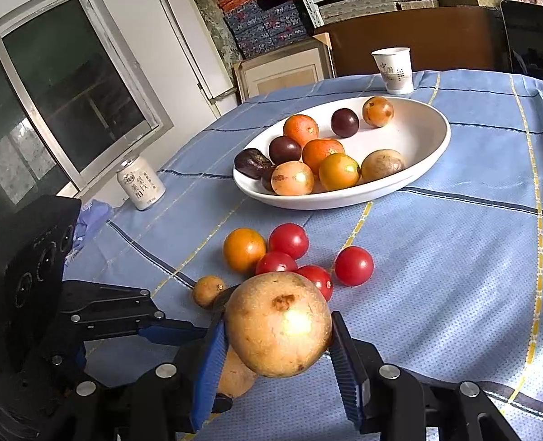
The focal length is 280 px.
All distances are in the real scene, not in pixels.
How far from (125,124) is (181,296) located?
4.651ft

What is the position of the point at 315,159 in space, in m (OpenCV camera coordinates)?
(0.042, -0.061, 0.268)

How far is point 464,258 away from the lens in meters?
0.162

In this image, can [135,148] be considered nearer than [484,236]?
No

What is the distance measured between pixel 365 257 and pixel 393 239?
0.140 ft

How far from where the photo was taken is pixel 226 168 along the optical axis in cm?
44.3

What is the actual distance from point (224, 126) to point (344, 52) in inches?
36.58

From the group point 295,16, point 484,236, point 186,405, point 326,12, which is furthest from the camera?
point 295,16

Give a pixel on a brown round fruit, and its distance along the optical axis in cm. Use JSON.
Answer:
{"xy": [278, 324], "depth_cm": 9.4}

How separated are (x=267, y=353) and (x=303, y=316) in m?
0.019

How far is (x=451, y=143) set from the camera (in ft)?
0.879

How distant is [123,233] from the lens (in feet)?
1.429

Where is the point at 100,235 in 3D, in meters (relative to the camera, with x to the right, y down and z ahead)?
(-0.339, 0.022, 0.476)

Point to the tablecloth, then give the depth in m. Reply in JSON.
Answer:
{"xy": [481, 257], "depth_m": 0.156}

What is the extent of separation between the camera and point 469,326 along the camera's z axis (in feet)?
0.416

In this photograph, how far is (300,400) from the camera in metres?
0.138

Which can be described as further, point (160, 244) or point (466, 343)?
point (160, 244)

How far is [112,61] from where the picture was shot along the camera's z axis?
45.51 inches

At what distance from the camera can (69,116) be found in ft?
3.539
